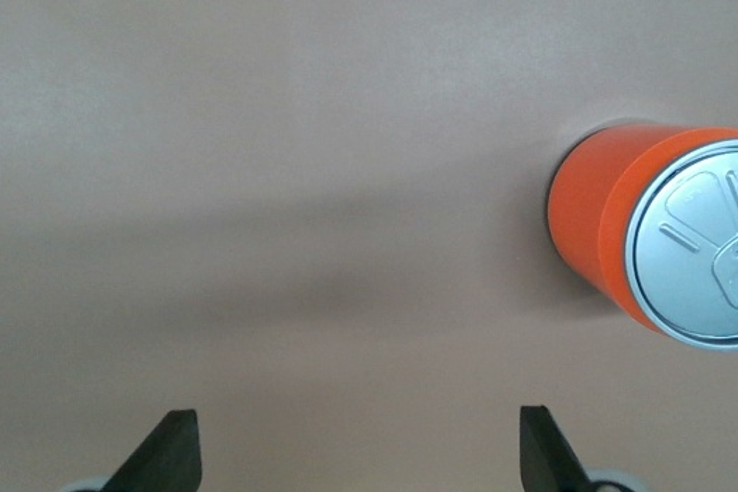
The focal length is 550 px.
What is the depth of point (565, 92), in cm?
58.1
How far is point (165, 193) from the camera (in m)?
0.614
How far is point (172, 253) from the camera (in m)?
0.627
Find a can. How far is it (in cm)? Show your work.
Position in the image: (704, 229)
Edge pixels: (690, 343), (699, 128)
Apparent size = √((699 − 690)² + (343 − 128)²) = 215 px
Physical size ≈ 16.9 cm
Depth = focal length × physical size / apparent size = 550 × 16.9 / 215 = 43.2 cm
